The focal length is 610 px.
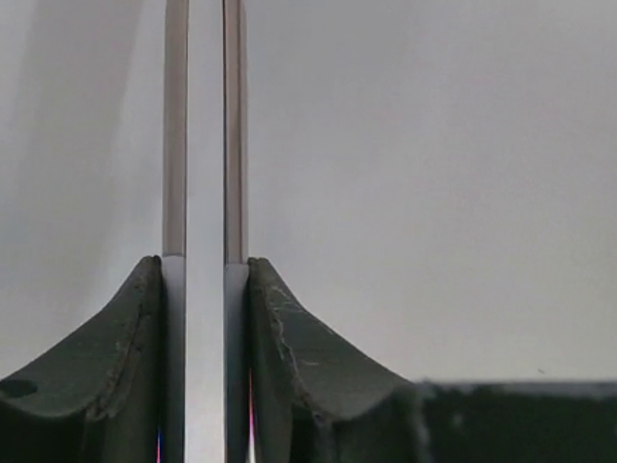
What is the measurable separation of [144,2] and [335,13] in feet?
0.187

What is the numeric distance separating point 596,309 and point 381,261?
0.243ft

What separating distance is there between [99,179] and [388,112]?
0.090m

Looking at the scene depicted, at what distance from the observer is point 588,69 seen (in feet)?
0.665

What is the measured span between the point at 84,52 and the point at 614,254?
17.9cm

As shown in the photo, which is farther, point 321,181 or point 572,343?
point 572,343

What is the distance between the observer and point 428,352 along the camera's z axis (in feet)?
0.667

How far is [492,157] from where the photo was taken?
0.200m

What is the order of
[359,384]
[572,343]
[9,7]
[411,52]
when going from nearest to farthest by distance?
[359,384] → [9,7] → [411,52] → [572,343]

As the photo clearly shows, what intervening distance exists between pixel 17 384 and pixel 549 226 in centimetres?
17.6

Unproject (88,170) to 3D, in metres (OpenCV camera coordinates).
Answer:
(-0.065, -0.018, 0.172)

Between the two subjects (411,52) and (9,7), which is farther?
(411,52)

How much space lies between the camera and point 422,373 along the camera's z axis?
204 mm

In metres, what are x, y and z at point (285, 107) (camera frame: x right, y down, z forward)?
(-0.007, -0.037, 0.183)

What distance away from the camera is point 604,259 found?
8.36 inches

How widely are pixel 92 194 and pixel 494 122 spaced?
0.126 meters

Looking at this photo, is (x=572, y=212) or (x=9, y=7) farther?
(x=572, y=212)

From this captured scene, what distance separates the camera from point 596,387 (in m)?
0.038

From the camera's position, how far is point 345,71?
0.609 ft

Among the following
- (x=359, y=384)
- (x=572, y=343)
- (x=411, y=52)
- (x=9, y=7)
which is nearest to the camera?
(x=359, y=384)

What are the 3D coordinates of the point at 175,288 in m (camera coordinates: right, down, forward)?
(-0.028, 0.012, 0.125)

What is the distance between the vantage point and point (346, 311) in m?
0.195

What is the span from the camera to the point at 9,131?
0.543ft
